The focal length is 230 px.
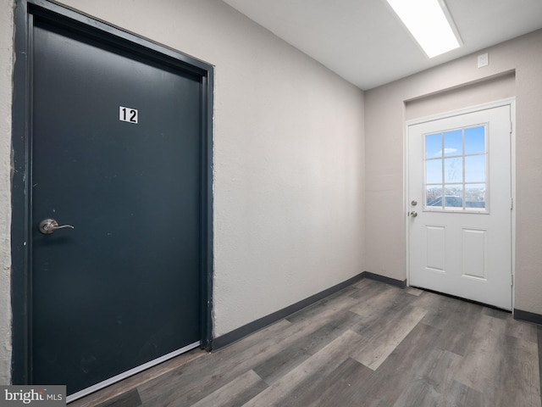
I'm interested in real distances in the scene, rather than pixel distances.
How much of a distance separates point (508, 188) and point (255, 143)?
2.56m

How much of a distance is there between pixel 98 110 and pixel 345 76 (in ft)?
9.02

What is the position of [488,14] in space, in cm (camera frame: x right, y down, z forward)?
(181, -157, 190)

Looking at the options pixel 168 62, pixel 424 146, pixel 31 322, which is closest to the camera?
pixel 31 322

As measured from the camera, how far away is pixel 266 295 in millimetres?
2068

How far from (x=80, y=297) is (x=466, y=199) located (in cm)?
356

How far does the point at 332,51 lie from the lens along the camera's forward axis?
7.86 feet

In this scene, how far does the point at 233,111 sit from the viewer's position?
1.83m

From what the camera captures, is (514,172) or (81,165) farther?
(514,172)

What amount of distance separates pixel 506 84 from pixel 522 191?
1109mm

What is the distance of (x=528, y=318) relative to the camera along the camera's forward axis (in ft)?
6.89

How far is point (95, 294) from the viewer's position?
4.42 feet

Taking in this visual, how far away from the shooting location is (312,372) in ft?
4.99

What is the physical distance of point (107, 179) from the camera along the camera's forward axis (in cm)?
138

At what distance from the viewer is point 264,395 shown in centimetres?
133

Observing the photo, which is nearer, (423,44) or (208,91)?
(208,91)

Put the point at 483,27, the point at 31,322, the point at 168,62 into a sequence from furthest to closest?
the point at 483,27 > the point at 168,62 > the point at 31,322

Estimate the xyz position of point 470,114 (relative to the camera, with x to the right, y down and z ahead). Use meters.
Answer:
(2.21, -0.98, 2.52)

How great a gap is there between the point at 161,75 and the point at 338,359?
2.37m

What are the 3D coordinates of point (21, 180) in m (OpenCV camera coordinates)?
(-1.20, -0.11, 1.09)

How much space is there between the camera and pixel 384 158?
3.12m

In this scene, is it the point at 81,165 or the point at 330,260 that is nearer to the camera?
the point at 81,165

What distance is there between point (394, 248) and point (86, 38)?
356 cm
